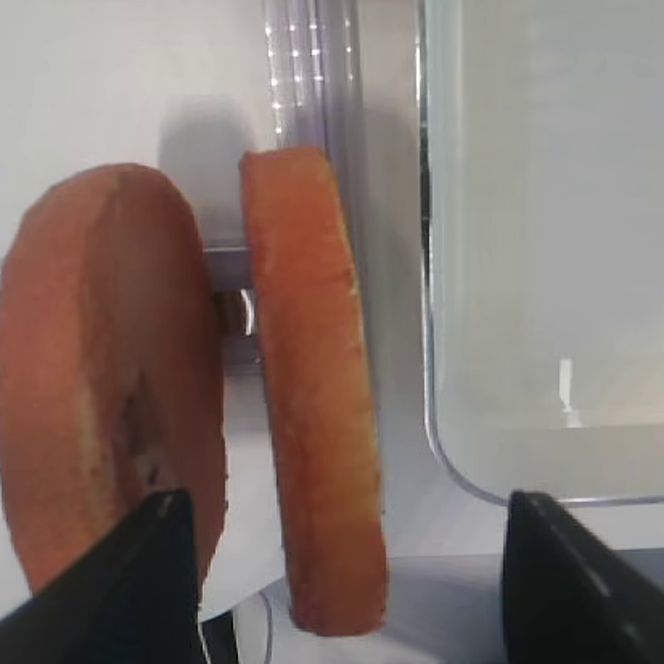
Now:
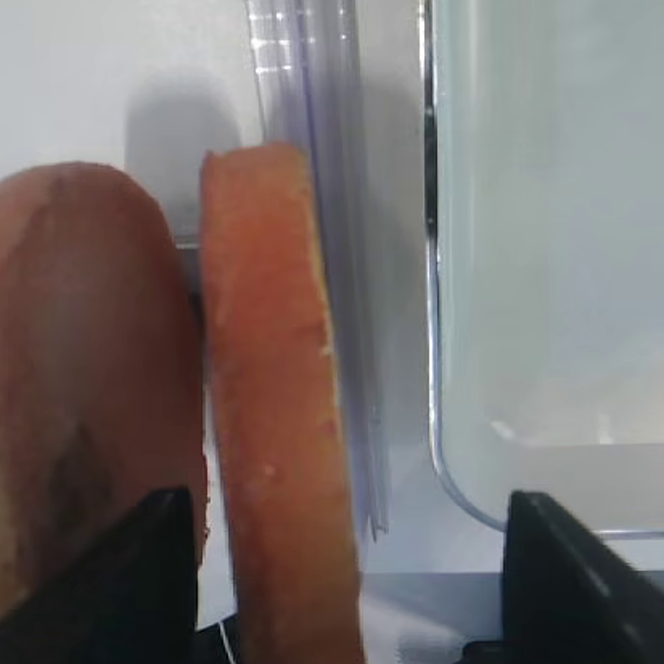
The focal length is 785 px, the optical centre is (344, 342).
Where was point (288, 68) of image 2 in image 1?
[301, 100]
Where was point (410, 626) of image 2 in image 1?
[394, 655]
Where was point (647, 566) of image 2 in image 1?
[619, 546]
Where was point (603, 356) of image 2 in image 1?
[574, 347]
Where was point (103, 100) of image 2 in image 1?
[141, 123]
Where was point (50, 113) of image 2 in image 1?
[94, 134]
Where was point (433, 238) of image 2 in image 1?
[424, 242]
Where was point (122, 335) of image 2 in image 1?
[168, 308]
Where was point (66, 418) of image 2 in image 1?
[132, 364]
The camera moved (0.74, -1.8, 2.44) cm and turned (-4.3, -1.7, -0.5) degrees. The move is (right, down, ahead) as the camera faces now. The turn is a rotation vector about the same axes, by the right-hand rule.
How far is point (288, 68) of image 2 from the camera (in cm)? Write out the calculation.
Match in image 1: (301, 100)
Lens distortion: small
Without the rotation = (301, 100) rotated by (4.3, 1.7, 0.5) degrees = (326, 34)
Disparity in x = 326 - 288 = 38 px
Pixels from centre = 326 - 344 = -18 px
Depth = (focal length * move right - pixels from centre * move ahead) / disparity = (785 * 0.74 - (-18) * 2.44) / 38 = (580.9 - (-43.92)) / 38 = 624.82 / 38 = 16.4 cm
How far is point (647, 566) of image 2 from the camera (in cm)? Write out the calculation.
Match in image 1: (619, 546)
Lens distortion: small
Without the rotation = (619, 546) rotated by (4.3, 1.7, 0.5) degrees = (639, 488)
Disparity in y = 488 - 566 = -78 px
Pixels from centre = 488 - 342 = 146 px
Depth = (focal length * move down - pixels from centre * move ahead) / disparity = (785 * (-1.8) - 146 * 2.44) / (-78) = (-1413 - 356.24) / (-78) = -1769.24 / (-78) = 22.7 cm
